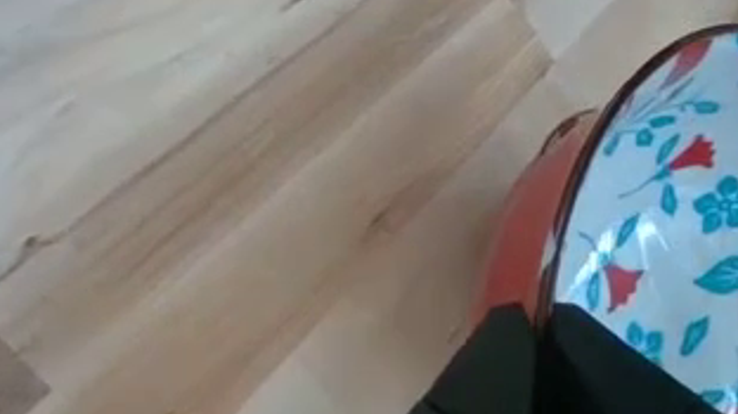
The scene depth at the spot at <663, 266> is 154 mm.
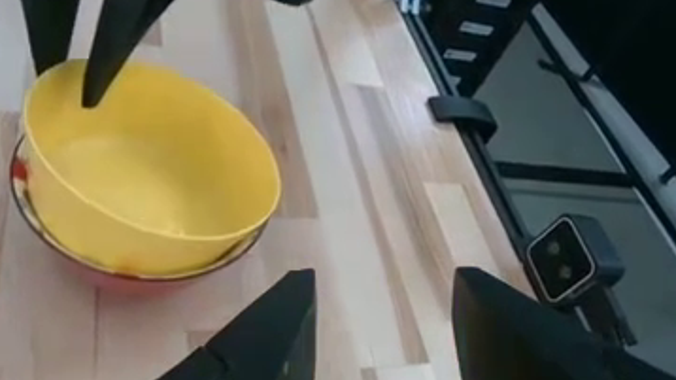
The scene depth at the spot at <658, 97> is 2236 mm.
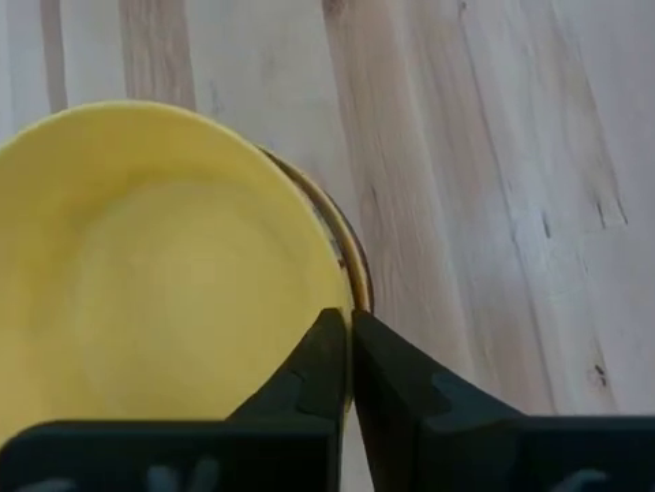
The scene depth at the spot at <418, 372> is 73 mm.
